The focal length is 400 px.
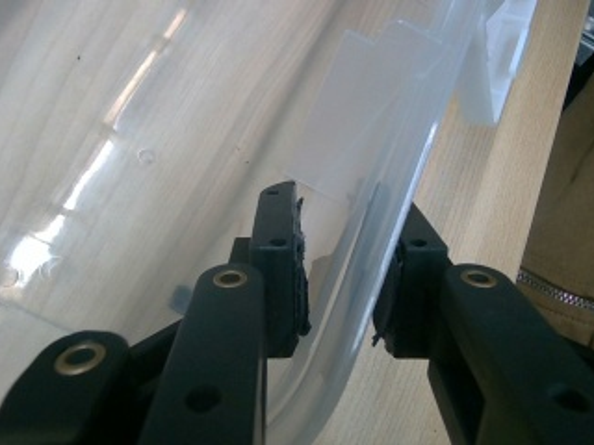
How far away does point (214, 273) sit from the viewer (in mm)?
79

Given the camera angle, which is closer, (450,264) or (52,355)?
(52,355)

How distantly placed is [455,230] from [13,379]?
18.4cm

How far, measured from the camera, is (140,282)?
155 millimetres

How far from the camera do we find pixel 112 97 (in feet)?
0.555

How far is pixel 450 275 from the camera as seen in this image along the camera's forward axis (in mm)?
77

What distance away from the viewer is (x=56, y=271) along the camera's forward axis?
0.495 ft

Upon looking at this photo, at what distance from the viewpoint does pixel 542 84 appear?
21.2 centimetres

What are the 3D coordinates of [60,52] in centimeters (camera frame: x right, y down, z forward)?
(-10.0, -7.2, 16.9)

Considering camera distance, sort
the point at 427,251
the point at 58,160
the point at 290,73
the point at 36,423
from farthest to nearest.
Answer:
the point at 290,73, the point at 58,160, the point at 427,251, the point at 36,423

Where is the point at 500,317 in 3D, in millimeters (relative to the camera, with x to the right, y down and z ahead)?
(33, 16, 65)

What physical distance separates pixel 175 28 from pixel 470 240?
16.5 centimetres

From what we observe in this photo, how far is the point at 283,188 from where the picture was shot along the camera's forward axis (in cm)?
11.4

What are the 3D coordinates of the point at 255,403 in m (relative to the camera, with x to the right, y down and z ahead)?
(-0.005, 0.023, 0.051)

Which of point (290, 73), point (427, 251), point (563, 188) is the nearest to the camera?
point (427, 251)

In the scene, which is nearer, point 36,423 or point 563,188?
point 36,423

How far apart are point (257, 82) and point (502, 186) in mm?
126

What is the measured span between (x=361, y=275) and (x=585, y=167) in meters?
0.222

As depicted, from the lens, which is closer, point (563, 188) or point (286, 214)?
point (286, 214)

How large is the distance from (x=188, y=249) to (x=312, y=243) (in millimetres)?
51

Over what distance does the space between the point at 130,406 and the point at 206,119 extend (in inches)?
5.29

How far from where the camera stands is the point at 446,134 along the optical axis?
0.194 meters

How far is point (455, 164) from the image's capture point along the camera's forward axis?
0.191 m
